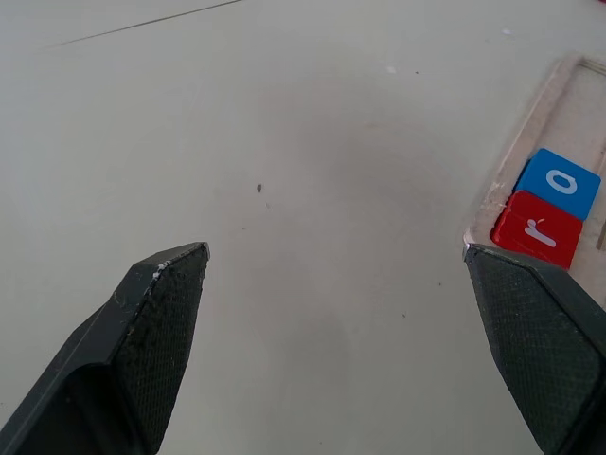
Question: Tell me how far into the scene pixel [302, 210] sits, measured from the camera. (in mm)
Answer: Roughly 157 mm from the viewpoint.

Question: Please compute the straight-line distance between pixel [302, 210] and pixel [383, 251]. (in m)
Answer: About 0.037 m, straight-line.

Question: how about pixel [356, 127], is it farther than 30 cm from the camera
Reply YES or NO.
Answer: NO

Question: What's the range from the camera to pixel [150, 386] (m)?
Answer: Roughly 0.066 m.

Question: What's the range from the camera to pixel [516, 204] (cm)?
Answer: Roughly 16.4 cm from the viewpoint.

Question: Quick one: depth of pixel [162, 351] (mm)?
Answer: It's 71 mm away.

